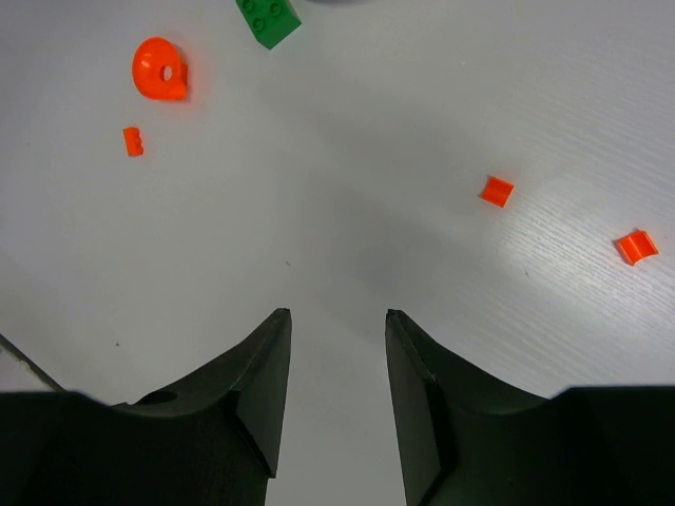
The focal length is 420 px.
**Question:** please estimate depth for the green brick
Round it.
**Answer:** 11 in.

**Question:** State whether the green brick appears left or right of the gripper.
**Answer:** Left.

